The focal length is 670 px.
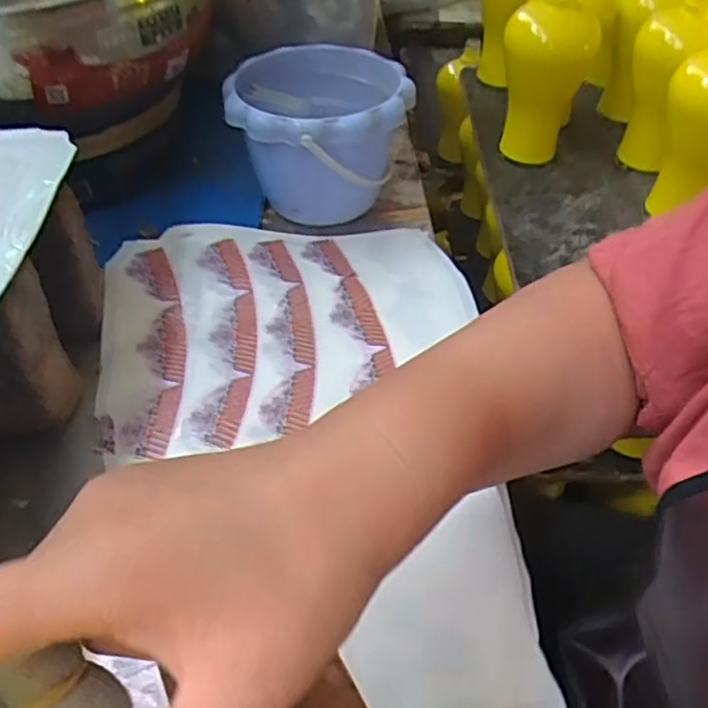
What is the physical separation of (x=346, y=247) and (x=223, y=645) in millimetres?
450

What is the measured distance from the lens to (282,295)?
1.731ft

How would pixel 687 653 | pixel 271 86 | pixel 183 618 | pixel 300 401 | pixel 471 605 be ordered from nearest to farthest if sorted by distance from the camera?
pixel 183 618, pixel 687 653, pixel 471 605, pixel 300 401, pixel 271 86

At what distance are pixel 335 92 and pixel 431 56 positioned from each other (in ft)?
4.675

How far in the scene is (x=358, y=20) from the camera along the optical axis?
735 mm

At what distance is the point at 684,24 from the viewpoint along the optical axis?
71.2 cm

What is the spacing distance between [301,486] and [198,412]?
0.271 metres

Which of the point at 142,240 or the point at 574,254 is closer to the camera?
the point at 142,240

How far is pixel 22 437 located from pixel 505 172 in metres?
0.635

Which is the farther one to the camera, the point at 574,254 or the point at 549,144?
the point at 549,144

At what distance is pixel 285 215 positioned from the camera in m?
0.613

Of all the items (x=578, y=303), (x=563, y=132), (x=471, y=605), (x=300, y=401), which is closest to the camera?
(x=578, y=303)

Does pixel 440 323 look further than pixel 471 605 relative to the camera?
Yes

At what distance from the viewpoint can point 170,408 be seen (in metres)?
0.455

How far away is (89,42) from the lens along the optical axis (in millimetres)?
465

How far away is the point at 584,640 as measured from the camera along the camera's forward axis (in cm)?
36.1

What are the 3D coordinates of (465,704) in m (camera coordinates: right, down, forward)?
(0.054, 0.170, 0.324)

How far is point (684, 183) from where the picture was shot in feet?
2.449

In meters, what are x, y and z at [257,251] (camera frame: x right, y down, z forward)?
(-0.081, -0.085, 0.556)

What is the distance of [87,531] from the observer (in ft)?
0.569

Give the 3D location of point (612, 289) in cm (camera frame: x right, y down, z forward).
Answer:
(12.1, -3.0, 31.2)

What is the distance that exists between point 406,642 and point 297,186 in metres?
0.382

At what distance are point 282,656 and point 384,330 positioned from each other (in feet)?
1.168
